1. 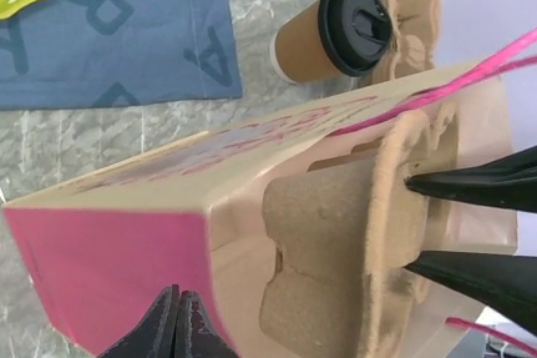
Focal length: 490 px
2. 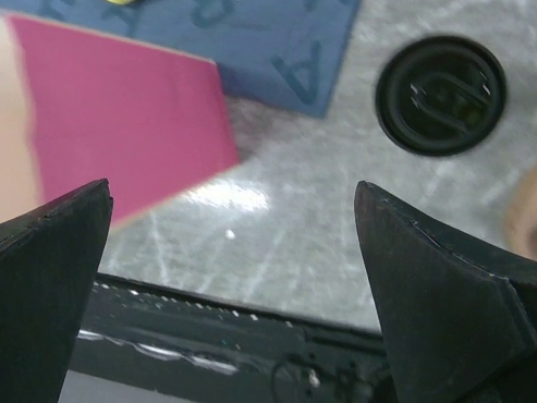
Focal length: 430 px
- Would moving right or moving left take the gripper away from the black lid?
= left
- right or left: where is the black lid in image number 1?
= right
